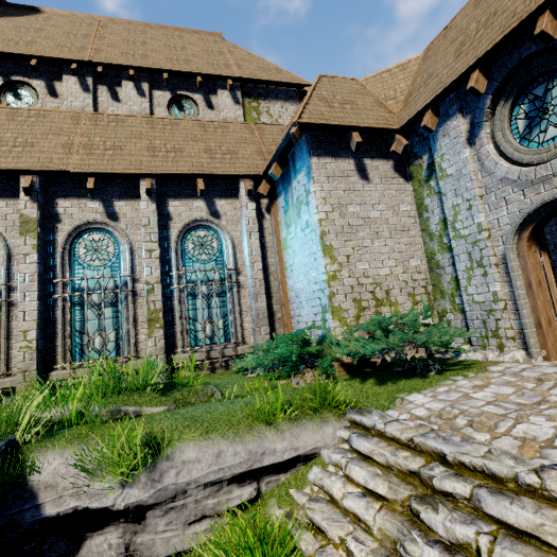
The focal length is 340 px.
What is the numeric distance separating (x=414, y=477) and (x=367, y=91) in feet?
34.9

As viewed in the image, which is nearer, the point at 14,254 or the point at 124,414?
the point at 124,414

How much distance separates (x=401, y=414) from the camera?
5589 millimetres

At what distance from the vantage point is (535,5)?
5.52 meters

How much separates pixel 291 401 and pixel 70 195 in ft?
27.4

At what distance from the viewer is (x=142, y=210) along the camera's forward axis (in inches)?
378

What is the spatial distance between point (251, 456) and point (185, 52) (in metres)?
17.2

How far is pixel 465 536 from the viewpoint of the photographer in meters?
3.31

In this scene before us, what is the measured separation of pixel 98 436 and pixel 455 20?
1262 cm

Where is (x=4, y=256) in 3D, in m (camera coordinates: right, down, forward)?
(-7.16, -0.61, 8.67)

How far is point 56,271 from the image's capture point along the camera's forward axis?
9.10 m

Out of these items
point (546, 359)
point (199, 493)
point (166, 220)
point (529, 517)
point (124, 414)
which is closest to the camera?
point (529, 517)

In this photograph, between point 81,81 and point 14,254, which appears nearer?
point 14,254

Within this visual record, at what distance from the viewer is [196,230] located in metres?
10.5

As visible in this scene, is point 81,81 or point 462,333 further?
point 81,81

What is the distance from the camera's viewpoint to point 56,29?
14.2 metres

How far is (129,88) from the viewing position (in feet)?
43.4

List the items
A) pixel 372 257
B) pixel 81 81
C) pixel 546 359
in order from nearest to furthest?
1. pixel 546 359
2. pixel 372 257
3. pixel 81 81

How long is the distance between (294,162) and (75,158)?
20.6ft

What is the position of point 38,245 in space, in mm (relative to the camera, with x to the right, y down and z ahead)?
(-6286, -887, 8703)

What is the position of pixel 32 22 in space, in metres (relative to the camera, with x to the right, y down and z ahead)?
(-10.95, -11.39, 14.19)

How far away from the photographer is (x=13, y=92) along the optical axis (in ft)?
39.9

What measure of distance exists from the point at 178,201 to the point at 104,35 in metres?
11.0
